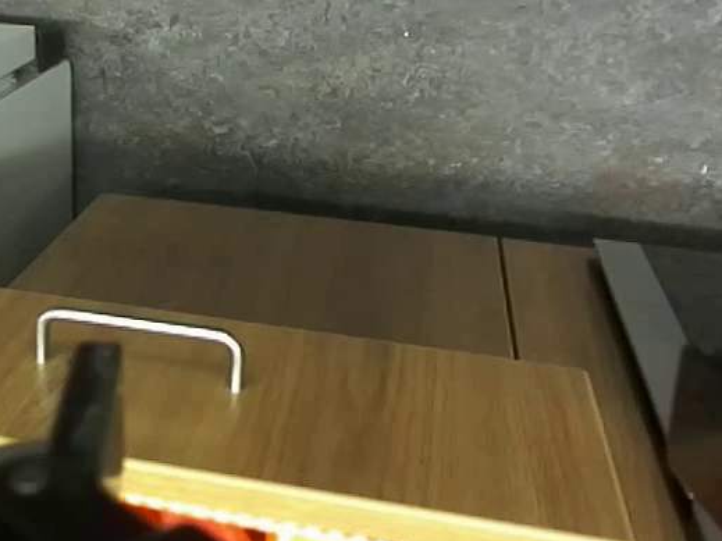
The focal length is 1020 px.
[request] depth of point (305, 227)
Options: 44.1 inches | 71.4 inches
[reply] 44.1 inches
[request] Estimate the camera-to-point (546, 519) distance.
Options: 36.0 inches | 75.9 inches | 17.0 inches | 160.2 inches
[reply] 17.0 inches
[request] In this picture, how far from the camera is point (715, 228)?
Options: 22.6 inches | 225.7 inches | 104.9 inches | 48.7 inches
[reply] 48.7 inches
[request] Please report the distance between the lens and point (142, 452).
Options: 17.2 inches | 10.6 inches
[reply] 17.2 inches
